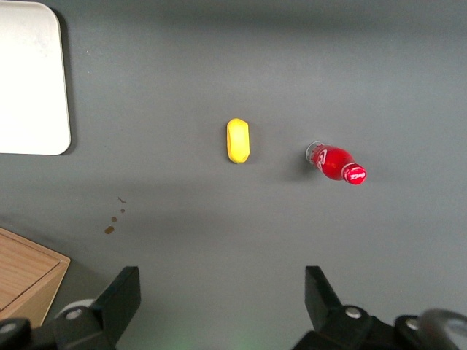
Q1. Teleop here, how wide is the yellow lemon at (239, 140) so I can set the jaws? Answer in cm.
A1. About 4.2 centimeters, judging by the image.

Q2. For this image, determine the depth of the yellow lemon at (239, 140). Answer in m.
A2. Approximately 0.503 meters.

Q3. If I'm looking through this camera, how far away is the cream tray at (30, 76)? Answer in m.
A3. About 0.511 meters.

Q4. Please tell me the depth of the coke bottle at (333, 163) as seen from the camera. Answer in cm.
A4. It's roughly 42.6 centimeters from the lens.

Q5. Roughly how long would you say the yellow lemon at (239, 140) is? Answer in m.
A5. 0.081 meters end to end.

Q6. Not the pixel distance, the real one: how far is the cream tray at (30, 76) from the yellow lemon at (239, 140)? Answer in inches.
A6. roughly 15.8 inches

